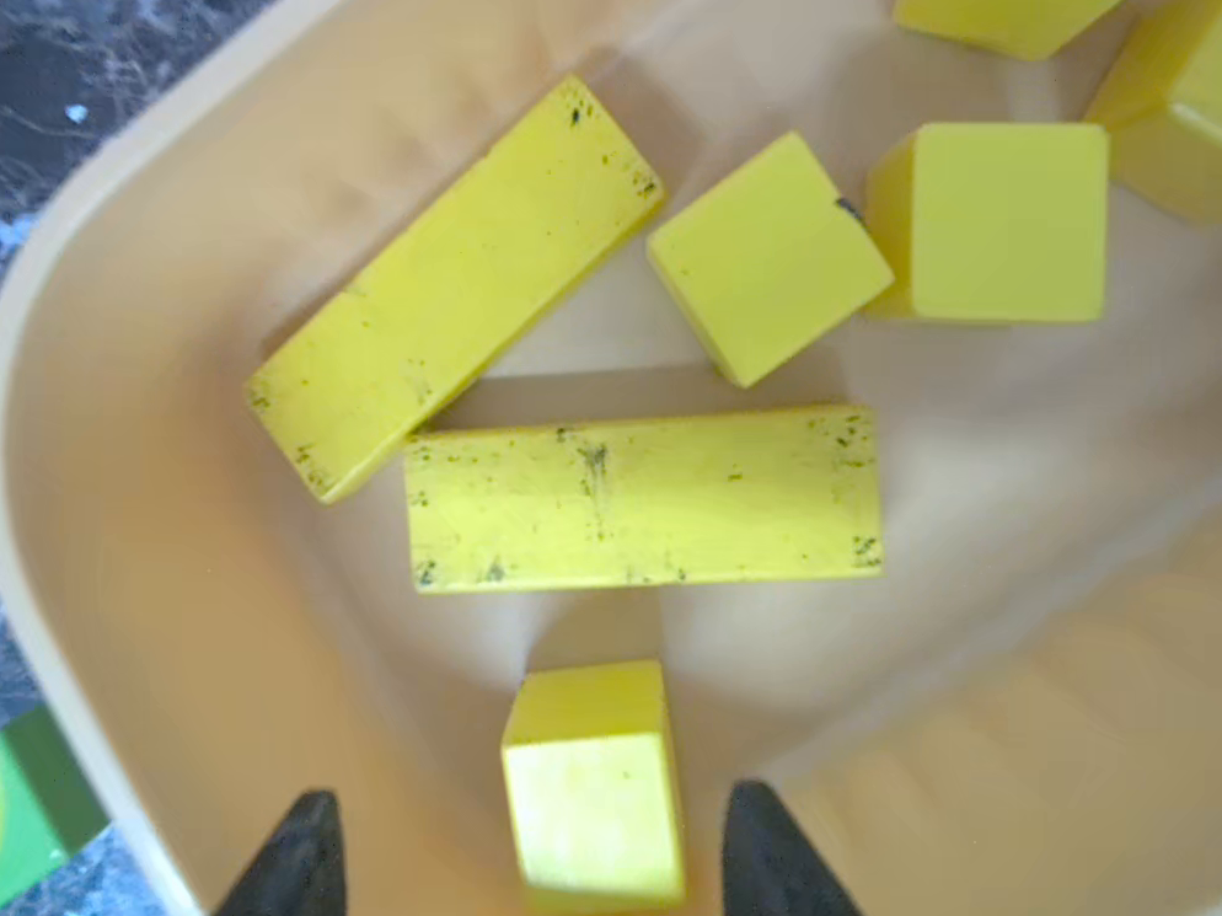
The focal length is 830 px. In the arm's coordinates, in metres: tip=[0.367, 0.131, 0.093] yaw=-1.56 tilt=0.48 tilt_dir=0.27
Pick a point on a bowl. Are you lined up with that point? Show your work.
Bowl: pixel (121, 588)
Where the gripper would land: (586, 616)
Offset right in the image ≈ -0.073 m
Offset up in the image ≈ 0.015 m
Image right, in the arm's axes = (cos(yaw), sin(yaw)) = (cos(-1.56), sin(-1.56)) = (0.011, -1.000)
Image up, in the arm's axes = (-sin(yaw), cos(yaw)) = (1.000, 0.011)
Move = offset right · image right + offset up · image up = -0.073 · (0.011, -1.000) + 0.015 · (1.000, 0.011) = (0.014, 0.073) m
Goal = tip + move = (0.367, 0.131) + (0.014, 0.073) = (0.381, 0.204) m
Length of the move = √(0.014² + 0.073²) = 0.074 m
Lined up (within 0.02 m)? 0.074 ≥ 0.02, so no
